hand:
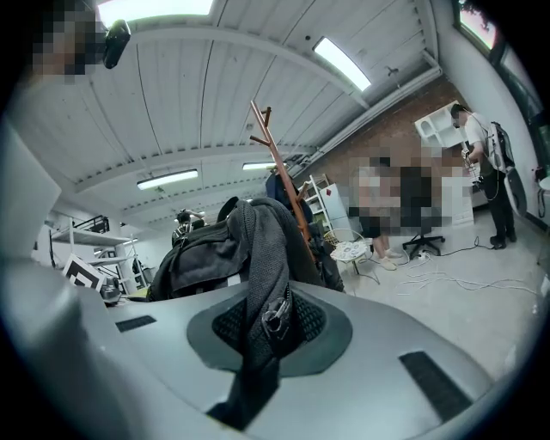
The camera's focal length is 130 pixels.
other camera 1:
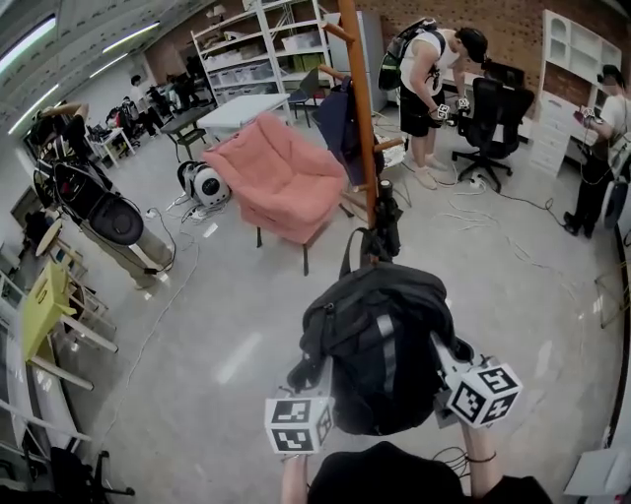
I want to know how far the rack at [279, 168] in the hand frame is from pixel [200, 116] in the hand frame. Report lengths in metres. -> 1.89
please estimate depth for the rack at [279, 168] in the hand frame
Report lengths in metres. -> 0.52
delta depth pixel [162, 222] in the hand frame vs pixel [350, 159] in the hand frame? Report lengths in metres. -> 1.58
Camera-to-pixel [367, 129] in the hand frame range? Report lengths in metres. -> 2.24
